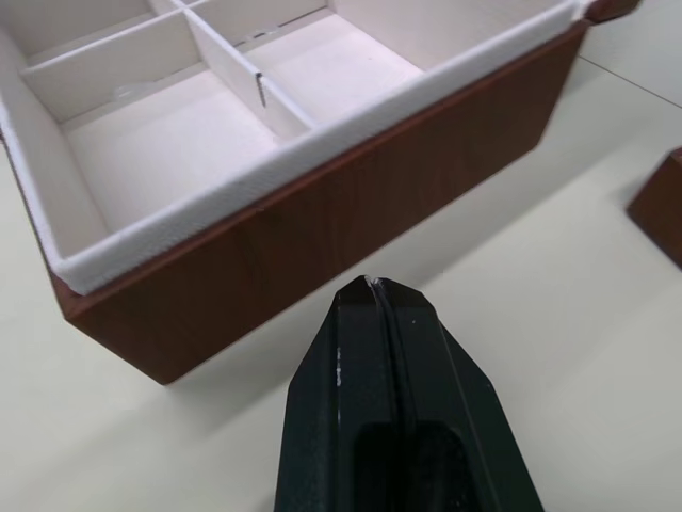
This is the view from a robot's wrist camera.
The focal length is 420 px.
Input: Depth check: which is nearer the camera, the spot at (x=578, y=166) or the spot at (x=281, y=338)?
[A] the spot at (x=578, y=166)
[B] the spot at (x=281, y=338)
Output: [B] the spot at (x=281, y=338)
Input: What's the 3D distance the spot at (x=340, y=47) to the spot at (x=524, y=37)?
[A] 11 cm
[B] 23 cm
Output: [A] 11 cm
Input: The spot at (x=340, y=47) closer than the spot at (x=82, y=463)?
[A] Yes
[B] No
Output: [B] No
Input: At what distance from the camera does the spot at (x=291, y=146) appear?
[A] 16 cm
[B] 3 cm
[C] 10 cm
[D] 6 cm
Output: [C] 10 cm
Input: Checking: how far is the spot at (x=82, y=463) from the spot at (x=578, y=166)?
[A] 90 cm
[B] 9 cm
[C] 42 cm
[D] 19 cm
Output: [D] 19 cm
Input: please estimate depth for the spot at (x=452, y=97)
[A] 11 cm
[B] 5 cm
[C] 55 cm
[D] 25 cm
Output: [A] 11 cm
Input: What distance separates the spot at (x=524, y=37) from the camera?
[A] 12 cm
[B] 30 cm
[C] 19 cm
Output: [A] 12 cm
